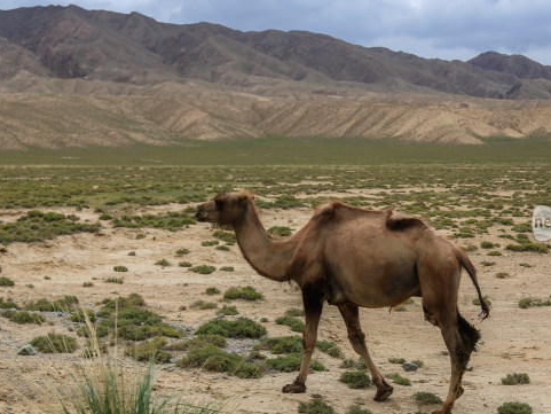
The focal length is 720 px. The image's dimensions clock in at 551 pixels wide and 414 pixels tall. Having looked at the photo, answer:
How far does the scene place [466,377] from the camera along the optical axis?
437 inches

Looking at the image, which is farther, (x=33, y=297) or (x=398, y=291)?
(x=33, y=297)

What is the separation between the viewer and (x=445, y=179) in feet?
213

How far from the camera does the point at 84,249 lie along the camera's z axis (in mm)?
24022

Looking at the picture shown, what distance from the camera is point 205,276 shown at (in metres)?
20.0

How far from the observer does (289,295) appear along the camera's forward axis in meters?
17.4

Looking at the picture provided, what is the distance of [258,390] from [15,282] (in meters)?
10.3

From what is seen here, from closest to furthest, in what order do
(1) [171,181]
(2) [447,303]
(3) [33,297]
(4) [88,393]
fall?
(4) [88,393] < (2) [447,303] < (3) [33,297] < (1) [171,181]

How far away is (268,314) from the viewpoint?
50.5 feet

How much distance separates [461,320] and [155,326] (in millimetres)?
6319

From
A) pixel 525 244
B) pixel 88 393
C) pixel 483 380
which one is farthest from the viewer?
pixel 525 244

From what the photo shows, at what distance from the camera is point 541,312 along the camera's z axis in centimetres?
1591

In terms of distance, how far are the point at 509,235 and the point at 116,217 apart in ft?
54.8

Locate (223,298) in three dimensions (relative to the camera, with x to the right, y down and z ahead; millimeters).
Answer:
(-1189, 2135, 16837)

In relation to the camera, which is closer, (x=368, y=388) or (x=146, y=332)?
(x=368, y=388)

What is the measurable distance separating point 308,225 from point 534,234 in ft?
71.7

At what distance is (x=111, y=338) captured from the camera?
12.8m

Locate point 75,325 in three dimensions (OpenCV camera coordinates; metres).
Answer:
(-3.71, 2.20, 13.65)

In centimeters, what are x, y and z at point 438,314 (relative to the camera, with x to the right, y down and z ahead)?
(210, 139, 916)

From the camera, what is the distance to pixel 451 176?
231 feet

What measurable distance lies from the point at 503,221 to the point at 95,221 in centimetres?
1820

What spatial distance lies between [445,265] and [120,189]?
134 feet
